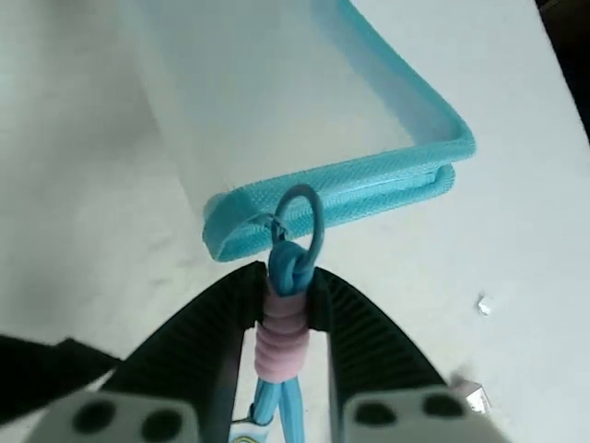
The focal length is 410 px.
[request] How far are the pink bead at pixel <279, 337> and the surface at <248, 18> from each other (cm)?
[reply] 21.3
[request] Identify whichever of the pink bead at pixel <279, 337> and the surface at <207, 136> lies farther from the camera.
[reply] surface at <207, 136>
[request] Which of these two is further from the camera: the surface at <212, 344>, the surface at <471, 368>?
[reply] surface at <471, 368>
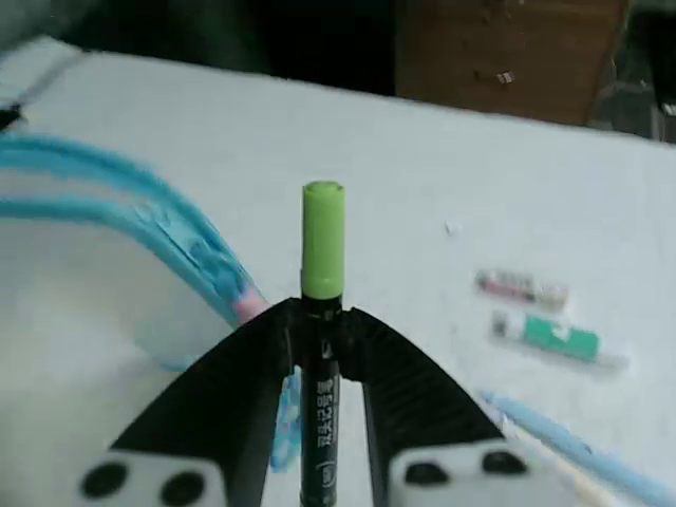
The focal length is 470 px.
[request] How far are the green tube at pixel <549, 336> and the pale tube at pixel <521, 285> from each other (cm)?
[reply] 4.7
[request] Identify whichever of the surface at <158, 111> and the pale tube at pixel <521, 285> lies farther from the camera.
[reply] surface at <158, 111>
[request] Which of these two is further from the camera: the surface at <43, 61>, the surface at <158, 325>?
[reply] surface at <43, 61>
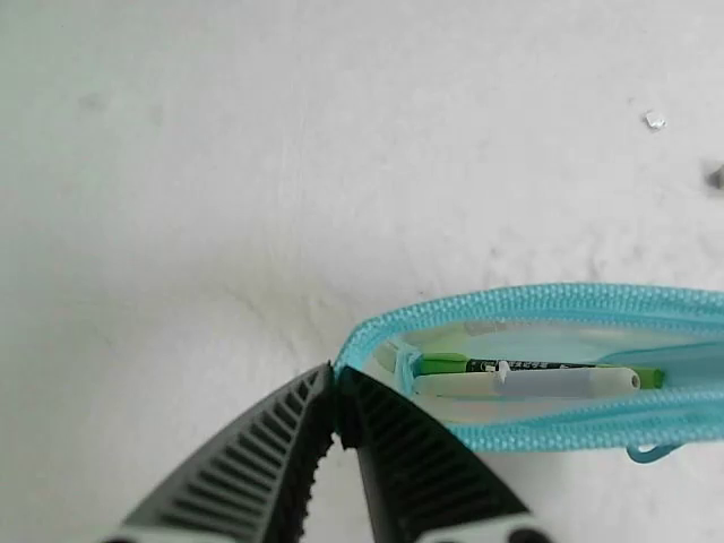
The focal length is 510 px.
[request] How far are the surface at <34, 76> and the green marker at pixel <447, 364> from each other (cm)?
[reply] 32.5
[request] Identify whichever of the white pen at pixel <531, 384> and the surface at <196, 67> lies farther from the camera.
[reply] surface at <196, 67>
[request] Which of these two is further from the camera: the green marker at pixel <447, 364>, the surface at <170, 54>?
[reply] surface at <170, 54>
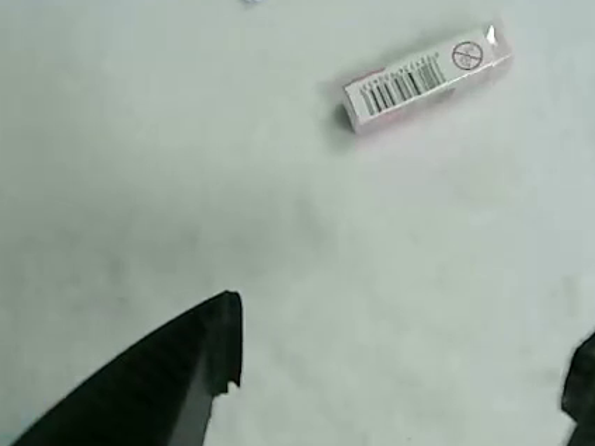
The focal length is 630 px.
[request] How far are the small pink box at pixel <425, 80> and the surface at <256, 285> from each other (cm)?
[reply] 9.8
